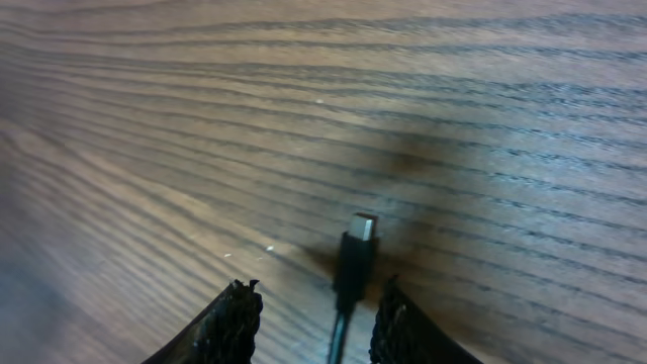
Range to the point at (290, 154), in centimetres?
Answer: 12.7
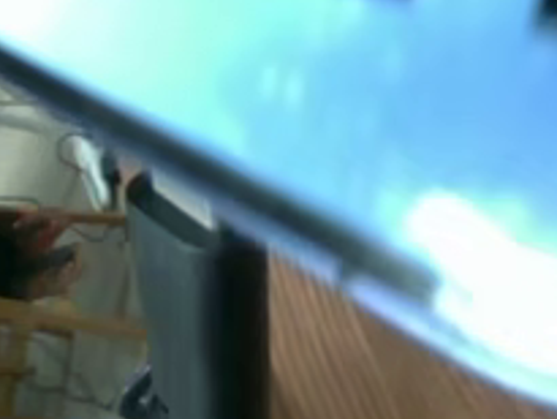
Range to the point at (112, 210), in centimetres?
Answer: 250.2
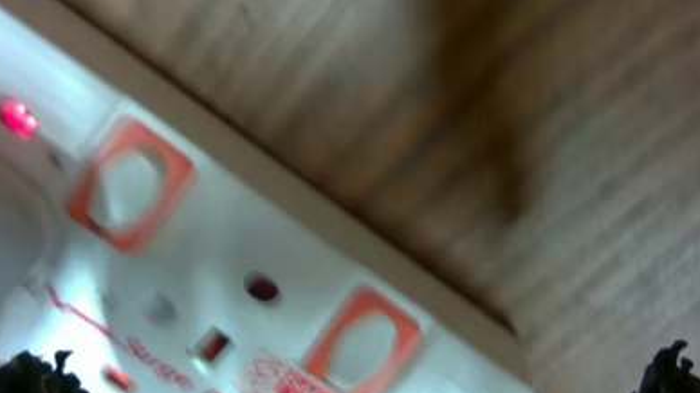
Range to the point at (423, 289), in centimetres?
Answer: 12.5
